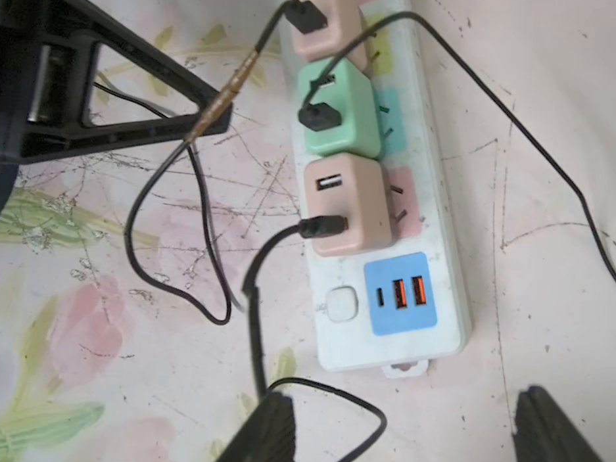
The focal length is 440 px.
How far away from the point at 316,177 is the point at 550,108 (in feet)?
0.443

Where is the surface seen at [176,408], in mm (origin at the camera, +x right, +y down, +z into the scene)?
(-77, 101, 318)

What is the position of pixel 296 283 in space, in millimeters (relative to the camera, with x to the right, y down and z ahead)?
(-4, 28, 284)

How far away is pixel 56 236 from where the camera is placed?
371 millimetres

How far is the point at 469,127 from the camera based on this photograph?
0.237 metres

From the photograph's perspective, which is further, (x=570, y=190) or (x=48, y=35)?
(x=570, y=190)

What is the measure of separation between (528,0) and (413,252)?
0.151m

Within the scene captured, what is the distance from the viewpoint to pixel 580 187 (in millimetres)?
211

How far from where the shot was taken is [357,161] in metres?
0.198

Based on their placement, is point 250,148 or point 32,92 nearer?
point 32,92

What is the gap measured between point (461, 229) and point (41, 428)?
0.314 metres

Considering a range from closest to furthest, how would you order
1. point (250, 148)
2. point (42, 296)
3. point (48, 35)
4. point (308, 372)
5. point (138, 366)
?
1. point (48, 35)
2. point (308, 372)
3. point (250, 148)
4. point (138, 366)
5. point (42, 296)

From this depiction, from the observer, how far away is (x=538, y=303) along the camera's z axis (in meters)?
0.220

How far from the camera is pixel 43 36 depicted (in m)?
0.183

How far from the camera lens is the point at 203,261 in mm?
314

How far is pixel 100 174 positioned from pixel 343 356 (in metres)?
0.226

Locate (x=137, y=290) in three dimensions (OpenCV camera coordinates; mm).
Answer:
(-110, 34, 337)

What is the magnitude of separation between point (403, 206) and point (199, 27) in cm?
20.4

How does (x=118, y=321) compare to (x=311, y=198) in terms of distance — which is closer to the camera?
(x=311, y=198)

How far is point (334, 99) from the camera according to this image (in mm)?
197

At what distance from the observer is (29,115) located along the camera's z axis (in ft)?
0.627

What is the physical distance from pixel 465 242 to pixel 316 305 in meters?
0.087

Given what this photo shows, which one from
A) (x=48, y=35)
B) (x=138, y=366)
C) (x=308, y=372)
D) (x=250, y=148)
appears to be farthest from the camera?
(x=138, y=366)
